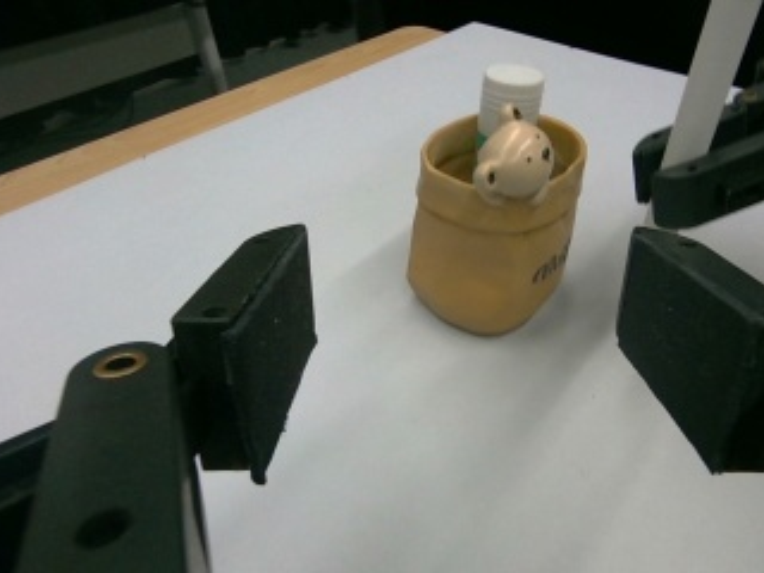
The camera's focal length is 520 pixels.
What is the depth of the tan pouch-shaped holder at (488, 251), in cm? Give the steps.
Real size ~ 6.9 cm
Opposite edges: (416, 213), (570, 231)
Size in the image = sqrt((570 - 416)**2 + (231 - 213)**2) = 155 px
Depth = focal length * real size / size in the image = 520 * 6.9 / 155 = 23.1 cm
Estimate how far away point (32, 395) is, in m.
0.227
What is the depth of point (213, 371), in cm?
7.5
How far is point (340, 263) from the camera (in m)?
0.289
